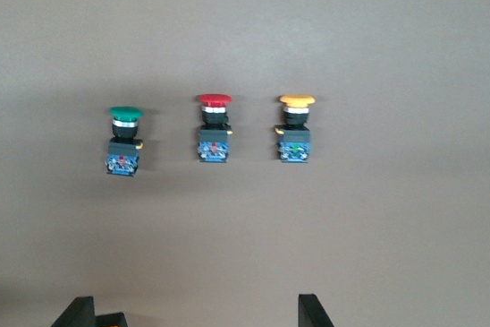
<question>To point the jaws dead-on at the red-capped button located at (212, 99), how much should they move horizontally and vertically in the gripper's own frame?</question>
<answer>0.005 metres right and 0.117 metres up.</answer>
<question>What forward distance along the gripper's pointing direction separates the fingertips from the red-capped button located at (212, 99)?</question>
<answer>~0.240 metres.</answer>
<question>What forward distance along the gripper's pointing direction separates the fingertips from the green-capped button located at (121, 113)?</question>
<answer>~0.240 metres.</answer>
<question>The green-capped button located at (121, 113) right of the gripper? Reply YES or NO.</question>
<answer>NO.</answer>
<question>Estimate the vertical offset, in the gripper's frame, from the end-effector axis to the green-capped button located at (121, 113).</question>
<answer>0.102 metres up.</answer>
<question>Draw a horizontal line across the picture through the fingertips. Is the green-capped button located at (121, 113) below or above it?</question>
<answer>Above.</answer>
